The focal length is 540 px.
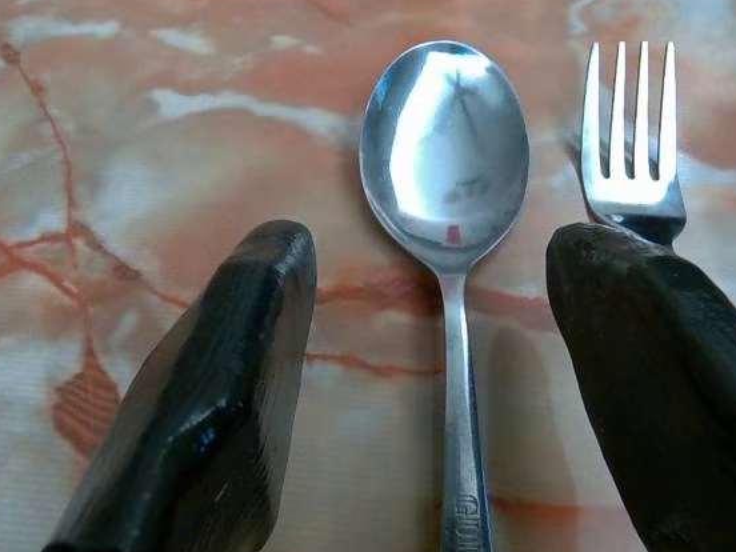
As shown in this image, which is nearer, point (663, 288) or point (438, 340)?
point (663, 288)

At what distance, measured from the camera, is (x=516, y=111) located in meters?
0.12

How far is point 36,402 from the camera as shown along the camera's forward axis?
108mm

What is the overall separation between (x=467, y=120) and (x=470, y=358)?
0.05m

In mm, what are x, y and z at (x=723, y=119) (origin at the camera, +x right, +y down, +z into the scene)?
(94, -41, 143)

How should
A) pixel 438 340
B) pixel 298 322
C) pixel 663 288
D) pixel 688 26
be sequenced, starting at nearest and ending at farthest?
pixel 663 288
pixel 298 322
pixel 438 340
pixel 688 26

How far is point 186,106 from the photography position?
0.483 ft

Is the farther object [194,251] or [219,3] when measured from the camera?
[219,3]

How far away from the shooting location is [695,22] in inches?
6.41

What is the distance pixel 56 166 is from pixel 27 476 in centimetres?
7.8

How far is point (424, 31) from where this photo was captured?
162 mm

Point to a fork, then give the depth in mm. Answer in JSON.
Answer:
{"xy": [635, 195], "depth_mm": 129}

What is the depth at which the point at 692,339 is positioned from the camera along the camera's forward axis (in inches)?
2.43

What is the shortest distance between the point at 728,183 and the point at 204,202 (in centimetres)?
12.9

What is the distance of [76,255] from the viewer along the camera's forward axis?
0.408 feet

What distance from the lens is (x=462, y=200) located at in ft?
0.39

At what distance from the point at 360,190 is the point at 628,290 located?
0.242ft

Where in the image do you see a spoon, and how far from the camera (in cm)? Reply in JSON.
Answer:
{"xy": [446, 172], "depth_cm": 11.8}

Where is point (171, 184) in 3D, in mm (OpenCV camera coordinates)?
(-50, -23, 134)
